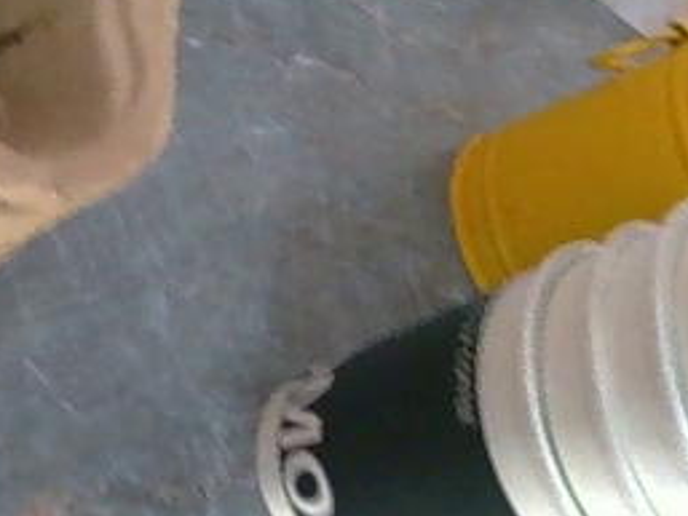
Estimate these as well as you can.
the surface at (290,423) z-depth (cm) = 32.0
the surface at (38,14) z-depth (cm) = 21.6
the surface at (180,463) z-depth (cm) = 30.7
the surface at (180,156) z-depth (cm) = 34.3
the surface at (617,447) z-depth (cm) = 23.8
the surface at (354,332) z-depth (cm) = 38.2
